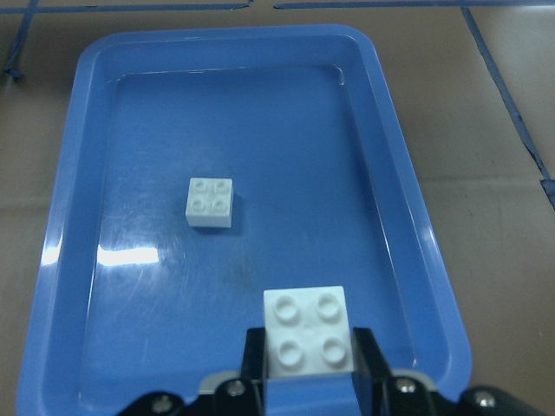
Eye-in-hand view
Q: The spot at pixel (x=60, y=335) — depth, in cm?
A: 24.8 cm
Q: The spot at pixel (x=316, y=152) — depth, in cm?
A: 34.8 cm
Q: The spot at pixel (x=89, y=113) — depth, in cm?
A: 33.0 cm
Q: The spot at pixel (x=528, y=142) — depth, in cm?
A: 36.2 cm
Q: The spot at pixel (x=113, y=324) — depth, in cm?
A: 27.2 cm
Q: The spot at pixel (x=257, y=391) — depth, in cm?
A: 11.4 cm
